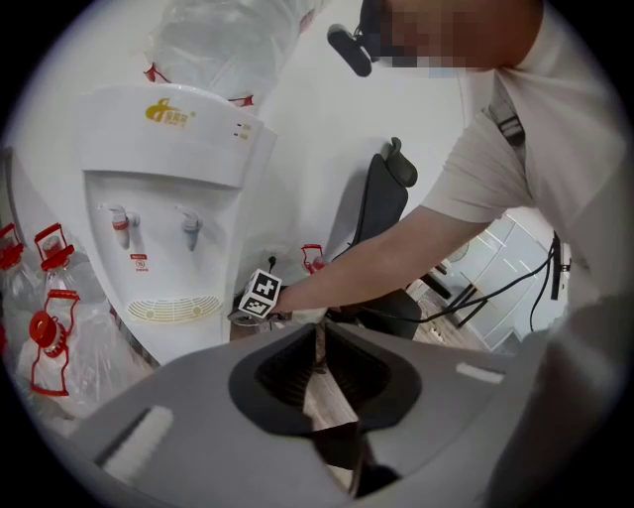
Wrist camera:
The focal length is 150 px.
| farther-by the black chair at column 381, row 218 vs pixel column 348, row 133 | 24.8 cm. |
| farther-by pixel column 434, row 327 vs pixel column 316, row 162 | 105.8 cm. |
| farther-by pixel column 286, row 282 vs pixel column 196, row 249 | 39.5 cm. |
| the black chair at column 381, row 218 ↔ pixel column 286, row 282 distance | 58.7 cm. |
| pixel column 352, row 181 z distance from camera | 69.3 cm. |
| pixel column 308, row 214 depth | 68.6 cm. |
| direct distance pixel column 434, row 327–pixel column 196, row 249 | 247.3 cm. |
